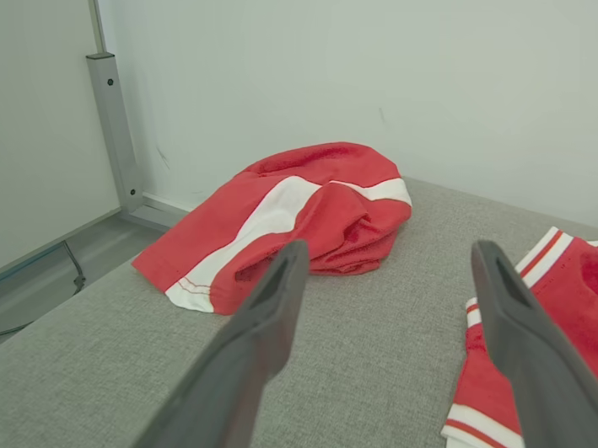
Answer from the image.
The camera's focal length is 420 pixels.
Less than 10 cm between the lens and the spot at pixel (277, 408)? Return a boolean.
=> False
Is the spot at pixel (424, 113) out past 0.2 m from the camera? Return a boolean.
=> True
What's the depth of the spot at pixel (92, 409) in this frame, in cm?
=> 23.3 cm.
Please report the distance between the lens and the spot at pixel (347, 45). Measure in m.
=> 0.579 m.
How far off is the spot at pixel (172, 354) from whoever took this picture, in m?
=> 0.257 m.
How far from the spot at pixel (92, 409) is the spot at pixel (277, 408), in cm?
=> 9.4 cm.
